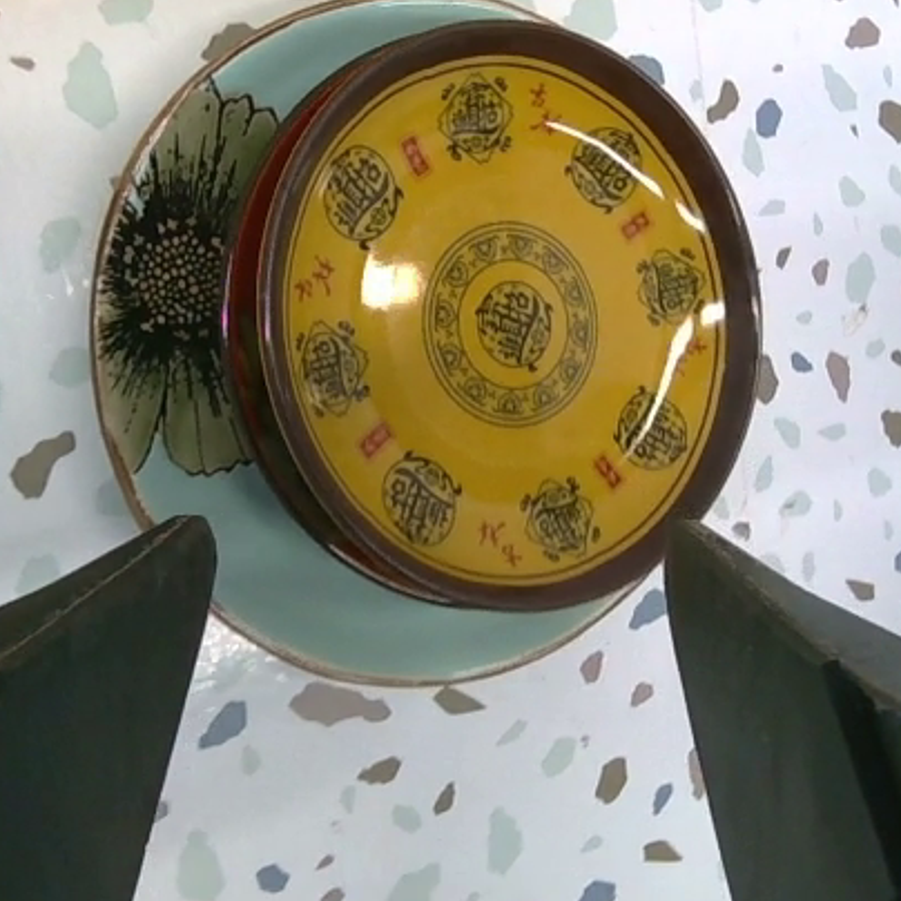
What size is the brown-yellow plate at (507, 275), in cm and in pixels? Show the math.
Real size ≈ 14.8 cm
Edge pixels: (509, 23), (509, 607)
Size in pixels = 607 − 23 = 584 px
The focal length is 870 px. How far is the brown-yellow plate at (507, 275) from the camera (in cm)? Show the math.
Depth = focal length × real size / size in pixels = 870 × 14.8 / 584 = 22.0 cm
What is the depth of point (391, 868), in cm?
26.7
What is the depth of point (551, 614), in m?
0.265
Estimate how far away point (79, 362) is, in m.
0.227
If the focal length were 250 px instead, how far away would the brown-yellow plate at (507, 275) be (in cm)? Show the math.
Depth = focal length × real size / size in pixels = 250 × 14.8 / 584 = 6.3 cm
